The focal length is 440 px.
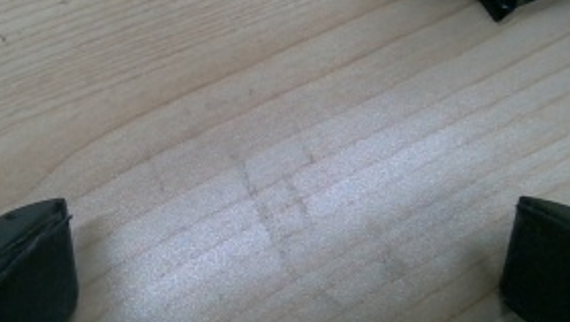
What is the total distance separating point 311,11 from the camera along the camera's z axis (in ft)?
0.398

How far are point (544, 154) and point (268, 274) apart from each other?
2.83 inches

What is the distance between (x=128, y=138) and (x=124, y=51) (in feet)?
0.082

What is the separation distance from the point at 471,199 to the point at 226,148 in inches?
2.29

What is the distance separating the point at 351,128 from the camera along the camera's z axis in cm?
11.0

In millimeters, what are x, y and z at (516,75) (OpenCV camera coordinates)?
(58, -21, 119)

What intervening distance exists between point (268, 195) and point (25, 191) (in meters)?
0.057

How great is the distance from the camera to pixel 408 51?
0.119 m

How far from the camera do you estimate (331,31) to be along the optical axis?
4.70 inches

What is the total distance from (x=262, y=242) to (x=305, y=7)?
0.213 ft

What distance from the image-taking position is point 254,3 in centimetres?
12.1

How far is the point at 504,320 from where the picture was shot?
96 mm

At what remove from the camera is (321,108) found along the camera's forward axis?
0.111 meters

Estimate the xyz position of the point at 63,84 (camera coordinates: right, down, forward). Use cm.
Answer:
(-5.6, -2.0, 10.8)

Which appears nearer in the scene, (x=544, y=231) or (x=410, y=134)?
(x=544, y=231)

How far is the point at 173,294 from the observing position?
0.301 ft

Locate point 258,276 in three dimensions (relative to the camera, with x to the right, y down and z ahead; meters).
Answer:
(-0.006, 0.025, 0.095)

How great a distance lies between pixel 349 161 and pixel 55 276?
2.68 inches

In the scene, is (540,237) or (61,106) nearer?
(540,237)

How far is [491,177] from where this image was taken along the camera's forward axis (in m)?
0.108

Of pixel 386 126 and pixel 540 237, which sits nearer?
pixel 540 237
